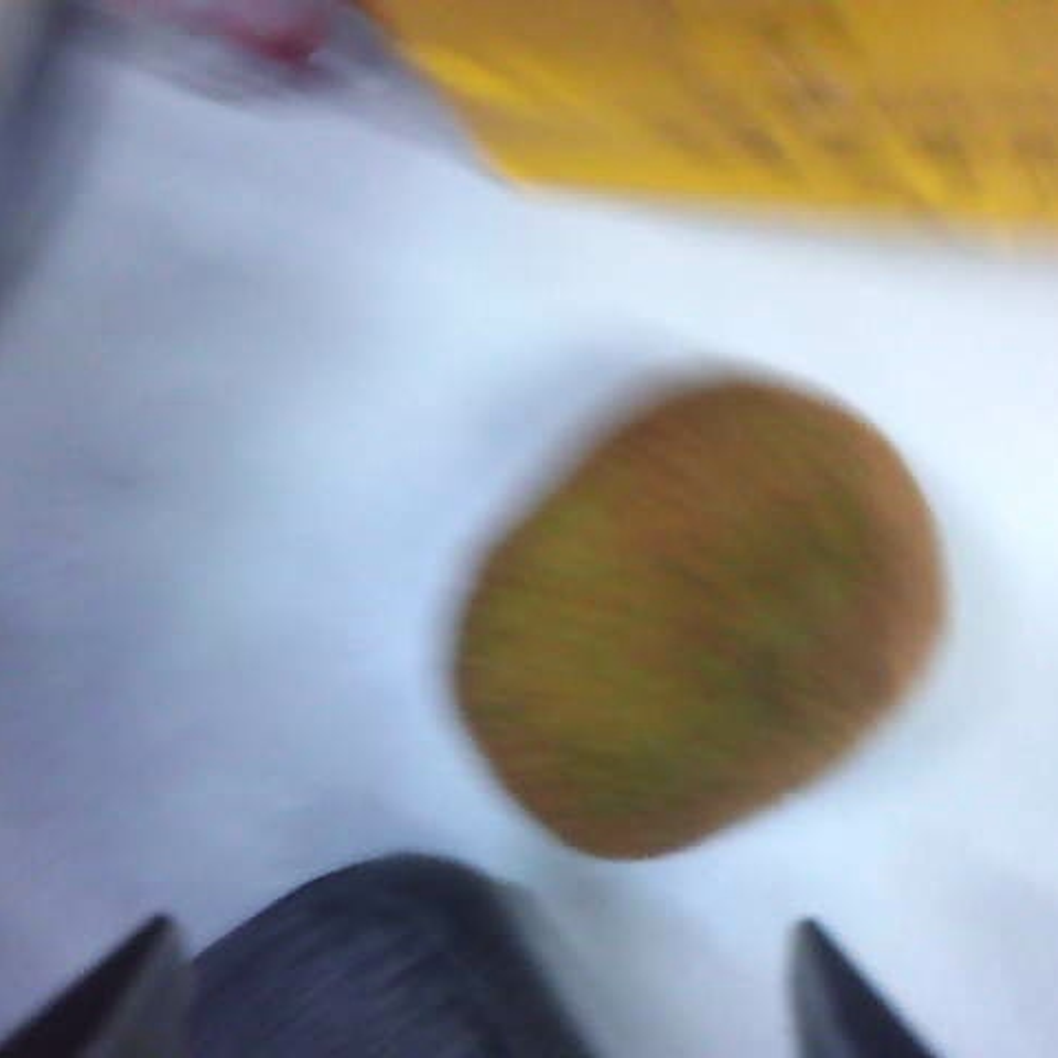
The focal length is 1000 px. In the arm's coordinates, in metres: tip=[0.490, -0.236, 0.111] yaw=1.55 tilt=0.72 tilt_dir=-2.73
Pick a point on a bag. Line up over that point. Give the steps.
Bag: at (849, 111)
Going straight down, the gripper lands at: (594, 868)
Error right in the image ≈ 0.031 m
Error up in the image ≈ 0.097 m
Image right, in the arm's axes = (cos(yaw), sin(yaw)) = (cos(1.55), sin(1.55)) = (0.021, 1.000)
Image up, in the arm's axes = (-sin(yaw), cos(yaw)) = (-1.000, 0.021)
Move = error right × image right + error up × image up = 0.031 × (0.021, 1.000) + 0.097 × (-1.000, 0.021) = (-0.096, 0.033) m
New position = tip + move = (0.490, -0.236) + (-0.096, 0.033) = (0.394, -0.203) m
Distance to move = √((-0.096)² + 0.033²) = 0.102 m
Lined up before moving (within 0.02 m)? 0.102 ≥ 0.02, so no
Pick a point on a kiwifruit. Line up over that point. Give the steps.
Kiwifruit: at (704, 618)
Going straight down, the gripper lands at: (594, 868)
Error right in the image ≈ 0.015 m
Error up in the image ≈ 0.031 m
Image right, in the arm's axes = (cos(yaw), sin(yaw)) = (cos(1.55), sin(1.55)) = (0.021, 1.000)
Image up, in the arm's axes = (-sin(yaw), cos(yaw)) = (-1.000, 0.021)
Move = error right × image right + error up × image up = 0.015 × (0.021, 1.000) + 0.031 × (-1.000, 0.021) = (-0.031, 0.016) m
New position = tip + move = (0.490, -0.236) + (-0.031, 0.016) = (0.459, -0.220) m
Distance to move = √((-0.031)² + 0.016²) = 0.035 m
Lined up before moving (within 0.02 m)? 0.035 ≥ 0.02, so no
